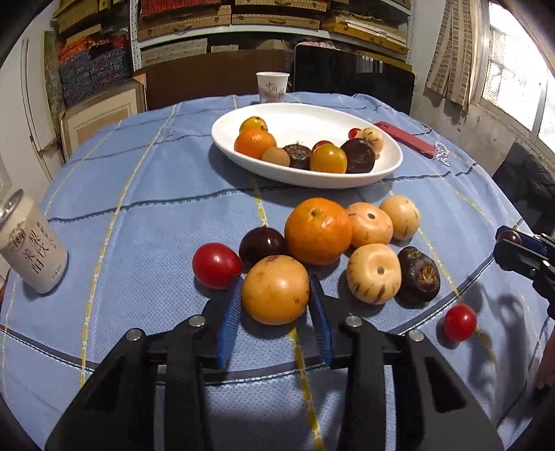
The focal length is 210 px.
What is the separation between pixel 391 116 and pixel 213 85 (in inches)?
38.44

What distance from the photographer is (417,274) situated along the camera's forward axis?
127 mm

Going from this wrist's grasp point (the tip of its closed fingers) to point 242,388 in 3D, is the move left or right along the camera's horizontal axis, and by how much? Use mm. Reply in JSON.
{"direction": "left", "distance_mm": 18}

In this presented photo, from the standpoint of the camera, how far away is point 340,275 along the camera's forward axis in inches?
5.94

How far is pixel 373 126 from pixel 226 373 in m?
0.373

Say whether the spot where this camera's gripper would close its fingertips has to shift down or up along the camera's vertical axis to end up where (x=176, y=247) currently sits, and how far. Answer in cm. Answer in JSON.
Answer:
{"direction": "up", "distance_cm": 1.9}

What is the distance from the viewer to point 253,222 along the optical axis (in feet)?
0.600

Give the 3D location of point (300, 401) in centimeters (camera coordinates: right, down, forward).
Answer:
(1.5, 9.8, 9.1)

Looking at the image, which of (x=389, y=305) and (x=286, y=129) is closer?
(x=389, y=305)

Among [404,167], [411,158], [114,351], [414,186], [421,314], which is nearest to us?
[114,351]

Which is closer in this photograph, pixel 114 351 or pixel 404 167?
pixel 114 351

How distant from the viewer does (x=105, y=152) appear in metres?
0.287

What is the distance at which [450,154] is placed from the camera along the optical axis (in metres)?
0.341

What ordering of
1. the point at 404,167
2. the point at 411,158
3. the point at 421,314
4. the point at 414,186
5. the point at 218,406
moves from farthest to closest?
the point at 411,158
the point at 404,167
the point at 414,186
the point at 421,314
the point at 218,406

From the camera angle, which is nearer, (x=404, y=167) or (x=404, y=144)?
(x=404, y=167)

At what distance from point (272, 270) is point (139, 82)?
4.257 feet

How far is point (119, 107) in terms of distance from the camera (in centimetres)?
81.2

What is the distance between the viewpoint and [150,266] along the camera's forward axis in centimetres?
14.7

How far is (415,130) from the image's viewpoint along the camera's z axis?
16.37 inches

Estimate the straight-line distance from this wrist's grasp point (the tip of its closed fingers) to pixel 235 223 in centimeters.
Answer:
7.2

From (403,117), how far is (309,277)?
609 mm

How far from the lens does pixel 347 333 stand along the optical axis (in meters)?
0.072

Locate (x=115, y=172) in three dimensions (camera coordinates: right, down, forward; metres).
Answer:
(-0.230, -0.081, 0.239)

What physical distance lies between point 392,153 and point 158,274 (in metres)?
0.300

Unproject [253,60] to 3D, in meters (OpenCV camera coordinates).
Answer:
(-0.119, -0.961, 0.938)

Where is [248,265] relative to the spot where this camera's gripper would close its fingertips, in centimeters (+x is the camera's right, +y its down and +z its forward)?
(-1.8, -0.9, 1.4)

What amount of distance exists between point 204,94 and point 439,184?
1199mm
